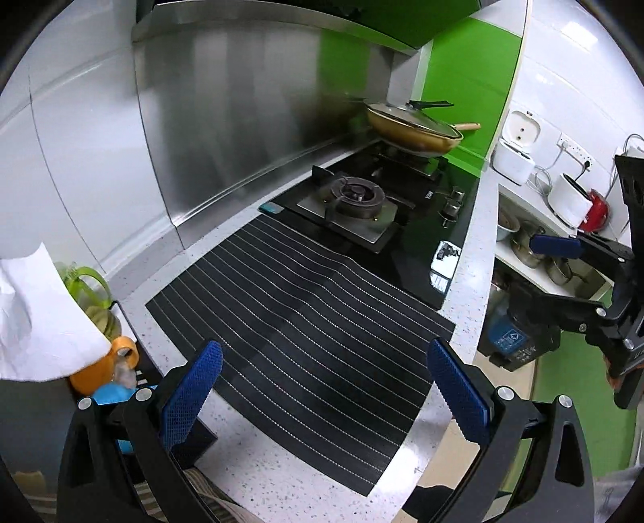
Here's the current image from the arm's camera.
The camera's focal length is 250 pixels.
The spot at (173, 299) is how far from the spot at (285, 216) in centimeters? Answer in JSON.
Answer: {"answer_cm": 27.6}
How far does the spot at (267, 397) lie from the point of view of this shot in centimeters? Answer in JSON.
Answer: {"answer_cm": 27.6}
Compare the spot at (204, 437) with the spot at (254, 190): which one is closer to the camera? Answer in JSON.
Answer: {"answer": "spot at (204, 437)"}
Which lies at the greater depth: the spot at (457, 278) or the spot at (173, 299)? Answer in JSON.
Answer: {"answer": "spot at (457, 278)"}
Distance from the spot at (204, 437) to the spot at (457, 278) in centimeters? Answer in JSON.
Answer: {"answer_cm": 49.1}
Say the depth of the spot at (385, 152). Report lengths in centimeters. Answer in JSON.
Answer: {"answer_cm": 75.7}
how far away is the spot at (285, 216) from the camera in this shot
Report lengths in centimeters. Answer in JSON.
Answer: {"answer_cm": 50.2}
